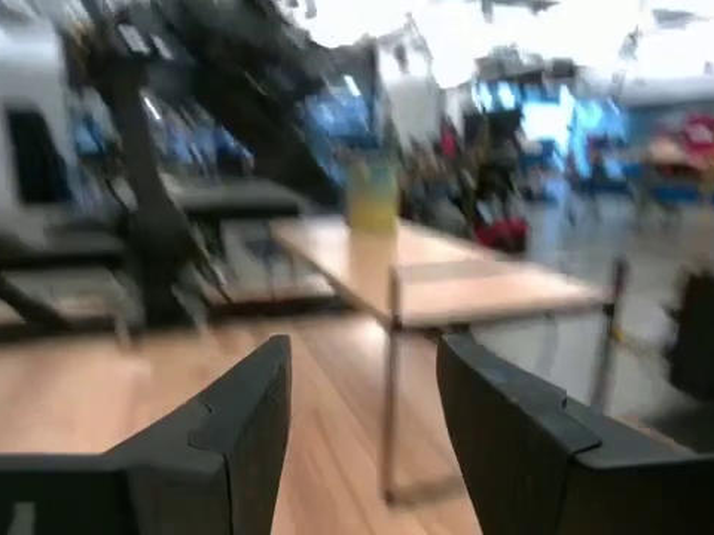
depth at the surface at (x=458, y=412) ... 3.7 inches.
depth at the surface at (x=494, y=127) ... 177.2 inches.
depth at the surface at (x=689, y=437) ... 78.5 inches.
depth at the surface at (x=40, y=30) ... 152.5 inches.
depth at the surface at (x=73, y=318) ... 25.6 inches.
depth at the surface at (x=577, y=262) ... 163.7 inches.
